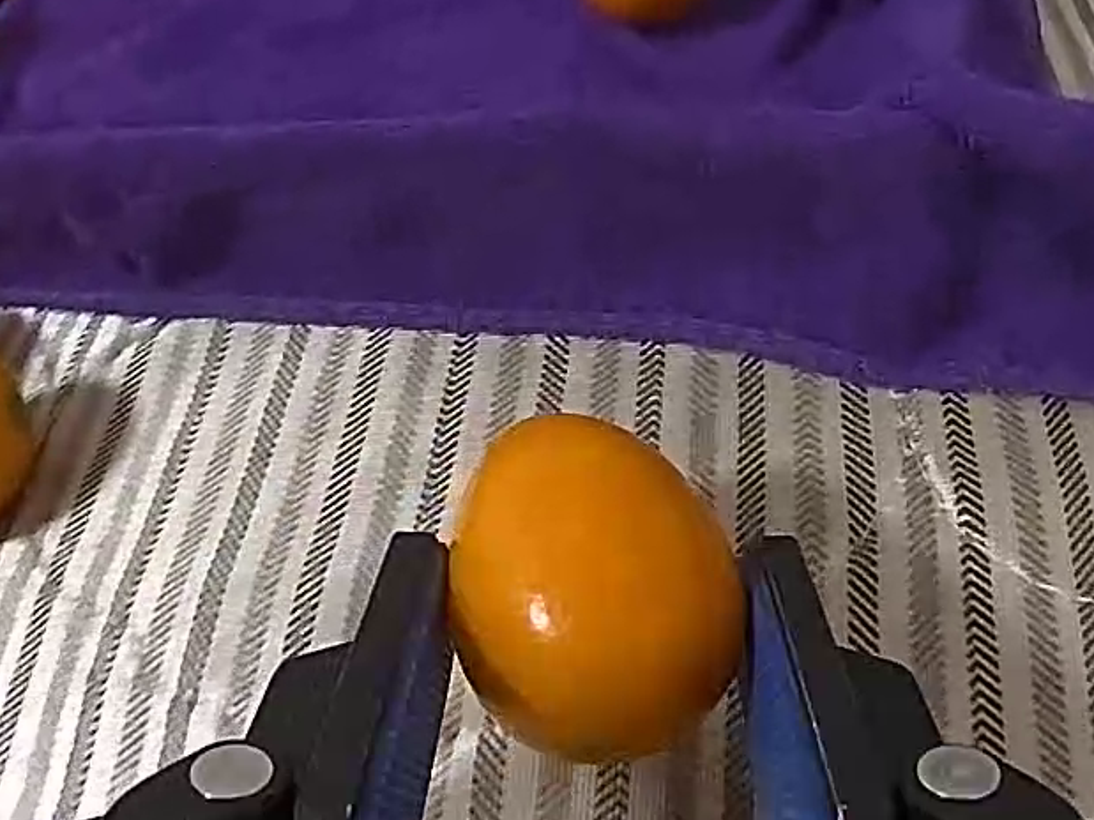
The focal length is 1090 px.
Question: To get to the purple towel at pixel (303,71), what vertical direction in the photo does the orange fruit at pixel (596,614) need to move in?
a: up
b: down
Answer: a

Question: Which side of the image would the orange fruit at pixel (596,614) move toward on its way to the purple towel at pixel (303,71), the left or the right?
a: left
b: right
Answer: a

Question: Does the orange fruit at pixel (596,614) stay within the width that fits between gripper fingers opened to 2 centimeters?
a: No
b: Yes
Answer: a

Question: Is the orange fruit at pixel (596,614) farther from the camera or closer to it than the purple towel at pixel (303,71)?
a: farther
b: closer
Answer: b

